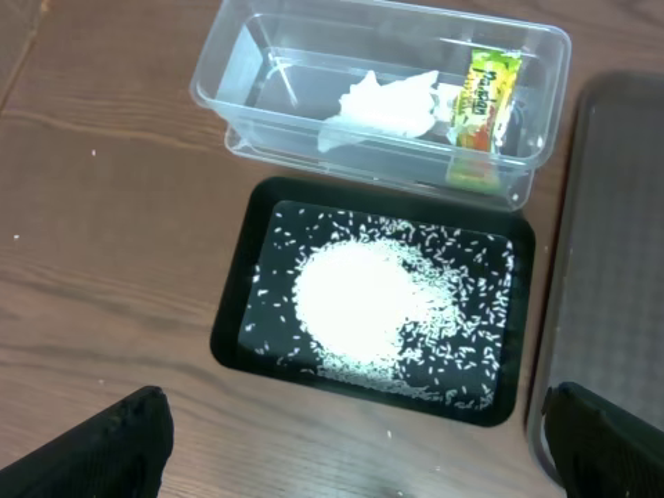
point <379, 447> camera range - 15.6 inches.
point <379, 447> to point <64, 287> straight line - 14.5 inches.
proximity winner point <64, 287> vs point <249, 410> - Point <249, 410>.
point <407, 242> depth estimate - 17.4 inches.
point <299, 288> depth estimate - 17.6 inches.
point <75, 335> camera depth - 18.8 inches.
